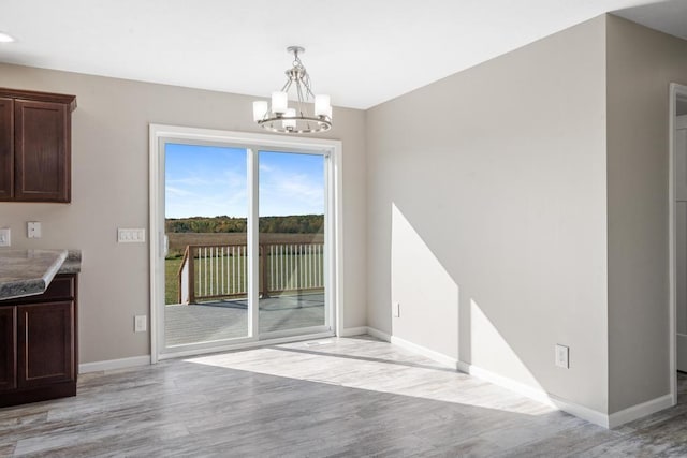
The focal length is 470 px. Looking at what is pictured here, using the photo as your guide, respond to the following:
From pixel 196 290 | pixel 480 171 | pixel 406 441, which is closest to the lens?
pixel 406 441

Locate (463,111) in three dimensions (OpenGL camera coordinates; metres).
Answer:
(0.98, 0.97, -3.85)

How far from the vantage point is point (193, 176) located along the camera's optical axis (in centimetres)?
445

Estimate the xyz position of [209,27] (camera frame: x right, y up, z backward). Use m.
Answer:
(-0.84, 1.27, -2.95)

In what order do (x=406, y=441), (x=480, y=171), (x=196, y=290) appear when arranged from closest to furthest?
(x=406, y=441), (x=480, y=171), (x=196, y=290)

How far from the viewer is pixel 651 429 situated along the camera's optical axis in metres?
2.78

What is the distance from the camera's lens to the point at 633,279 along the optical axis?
9.60ft

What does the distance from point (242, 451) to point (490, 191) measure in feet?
8.12

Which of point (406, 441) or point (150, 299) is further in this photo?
point (150, 299)

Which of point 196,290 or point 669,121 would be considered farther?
point 196,290

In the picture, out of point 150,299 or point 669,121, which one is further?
point 150,299

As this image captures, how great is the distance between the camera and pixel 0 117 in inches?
131

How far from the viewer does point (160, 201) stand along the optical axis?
4266 millimetres

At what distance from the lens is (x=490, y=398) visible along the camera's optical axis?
328 cm

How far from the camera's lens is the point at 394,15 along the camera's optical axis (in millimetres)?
2805

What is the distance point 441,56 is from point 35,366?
3601mm

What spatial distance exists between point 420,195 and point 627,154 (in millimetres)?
1796

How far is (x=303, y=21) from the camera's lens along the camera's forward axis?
288cm

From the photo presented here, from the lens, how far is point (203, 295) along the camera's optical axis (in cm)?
454

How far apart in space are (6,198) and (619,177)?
411 cm

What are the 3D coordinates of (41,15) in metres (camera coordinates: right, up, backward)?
(-1.78, 1.26, -2.76)

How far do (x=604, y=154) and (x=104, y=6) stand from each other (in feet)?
9.94

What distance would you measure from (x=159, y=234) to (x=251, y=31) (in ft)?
6.88
